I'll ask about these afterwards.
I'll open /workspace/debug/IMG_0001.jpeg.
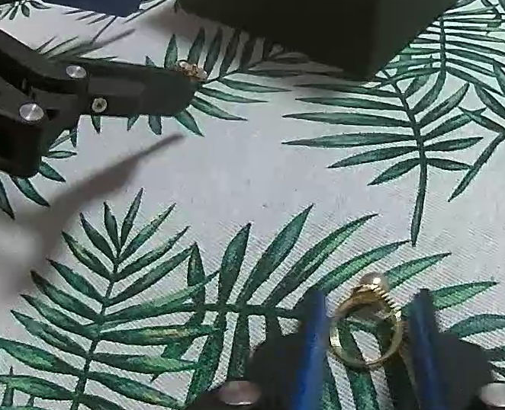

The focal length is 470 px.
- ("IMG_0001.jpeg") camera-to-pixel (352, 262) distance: 138 mm
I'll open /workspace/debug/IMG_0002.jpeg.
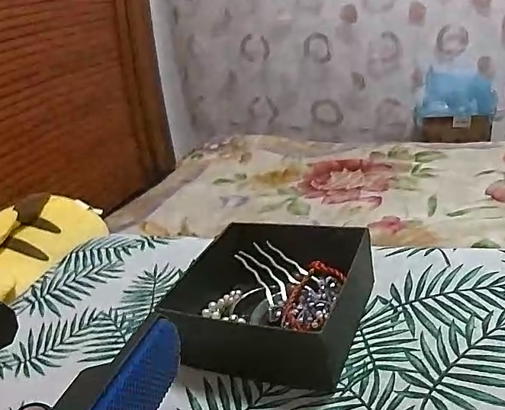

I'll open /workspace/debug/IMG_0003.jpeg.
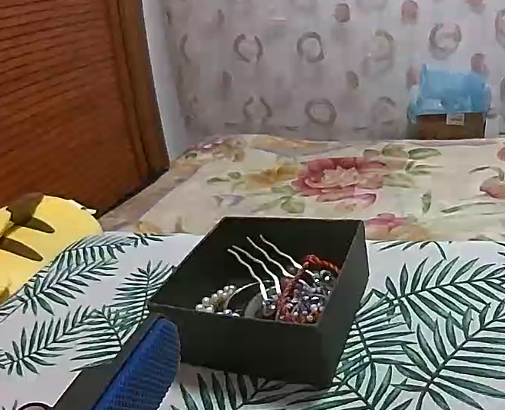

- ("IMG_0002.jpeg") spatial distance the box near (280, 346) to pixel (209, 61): 2239 mm
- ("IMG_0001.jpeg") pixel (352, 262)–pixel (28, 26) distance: 268 mm
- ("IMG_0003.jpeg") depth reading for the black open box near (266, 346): 290 mm
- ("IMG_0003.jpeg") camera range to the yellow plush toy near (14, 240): 766 mm
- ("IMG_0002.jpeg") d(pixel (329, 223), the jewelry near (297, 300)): 757 mm
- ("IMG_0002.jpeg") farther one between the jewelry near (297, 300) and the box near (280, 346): the jewelry
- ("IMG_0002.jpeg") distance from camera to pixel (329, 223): 1084 mm
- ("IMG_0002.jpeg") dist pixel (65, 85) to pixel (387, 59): 1463 mm
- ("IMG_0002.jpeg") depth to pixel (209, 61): 2354 mm
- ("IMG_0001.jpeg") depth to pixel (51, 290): 150 mm
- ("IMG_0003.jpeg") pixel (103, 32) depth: 1329 mm
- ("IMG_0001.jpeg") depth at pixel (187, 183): 169 mm
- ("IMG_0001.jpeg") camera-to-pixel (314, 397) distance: 88 mm
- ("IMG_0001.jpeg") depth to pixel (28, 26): 277 mm
